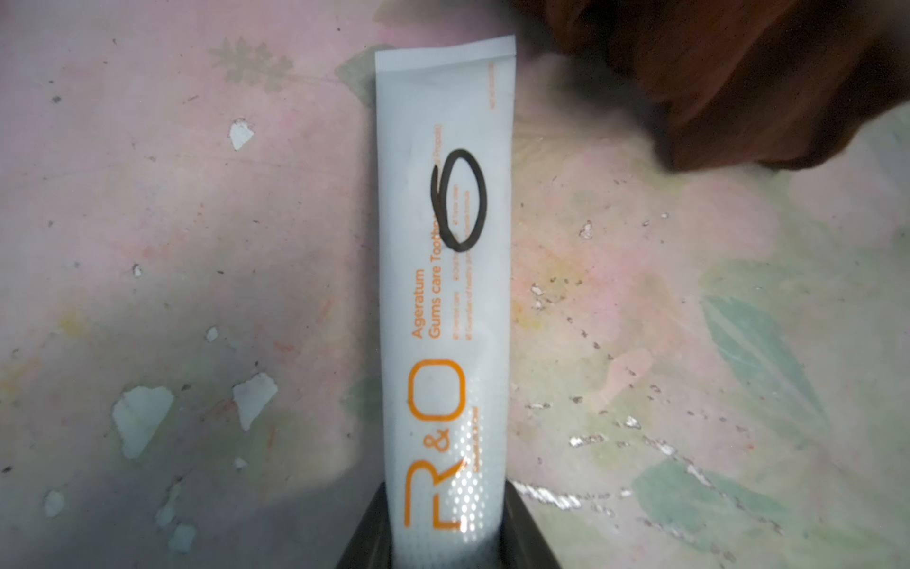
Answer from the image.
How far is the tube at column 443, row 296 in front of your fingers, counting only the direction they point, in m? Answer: About 0.018 metres.
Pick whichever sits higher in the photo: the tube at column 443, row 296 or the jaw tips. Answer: The tube at column 443, row 296.
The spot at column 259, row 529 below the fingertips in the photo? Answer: Yes.
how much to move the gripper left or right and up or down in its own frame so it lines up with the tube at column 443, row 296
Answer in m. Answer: 0.001 metres left, 0.048 metres up.
